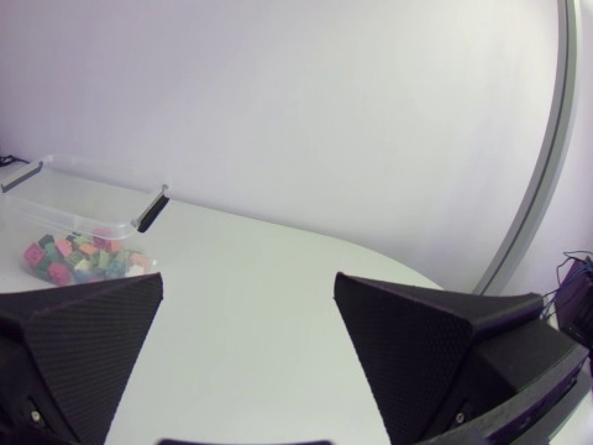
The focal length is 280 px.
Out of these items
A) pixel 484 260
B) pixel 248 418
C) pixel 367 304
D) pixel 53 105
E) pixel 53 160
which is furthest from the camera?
pixel 484 260

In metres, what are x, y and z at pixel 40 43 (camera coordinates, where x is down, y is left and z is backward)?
(-0.565, 0.777, -0.458)

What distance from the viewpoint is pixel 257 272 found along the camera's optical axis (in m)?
0.550

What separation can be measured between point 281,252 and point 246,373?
0.320 meters

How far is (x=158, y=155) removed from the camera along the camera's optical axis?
66.4cm

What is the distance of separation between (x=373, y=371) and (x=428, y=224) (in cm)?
77.3

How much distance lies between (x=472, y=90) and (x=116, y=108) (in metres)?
0.958

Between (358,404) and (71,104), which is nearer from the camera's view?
(358,404)

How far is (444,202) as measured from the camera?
728mm

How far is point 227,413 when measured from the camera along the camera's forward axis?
28.6cm

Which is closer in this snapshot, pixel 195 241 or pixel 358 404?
pixel 358 404

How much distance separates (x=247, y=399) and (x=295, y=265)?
1.083ft

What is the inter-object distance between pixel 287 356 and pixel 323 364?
5.8 cm

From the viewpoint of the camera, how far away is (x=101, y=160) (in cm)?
66.2

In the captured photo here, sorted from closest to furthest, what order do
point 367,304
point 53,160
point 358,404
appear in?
1. point 367,304
2. point 358,404
3. point 53,160

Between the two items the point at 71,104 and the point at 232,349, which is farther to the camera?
the point at 71,104

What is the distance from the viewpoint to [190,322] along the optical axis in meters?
0.397

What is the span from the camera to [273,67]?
0.570 meters

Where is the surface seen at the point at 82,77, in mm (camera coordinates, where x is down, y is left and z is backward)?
(-412, 589, -541)

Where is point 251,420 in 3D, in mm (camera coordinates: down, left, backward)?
(250, 45, -286)

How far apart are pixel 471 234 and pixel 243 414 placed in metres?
0.815

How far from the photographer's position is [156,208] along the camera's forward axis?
1.184ft

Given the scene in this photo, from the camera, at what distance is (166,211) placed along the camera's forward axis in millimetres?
647
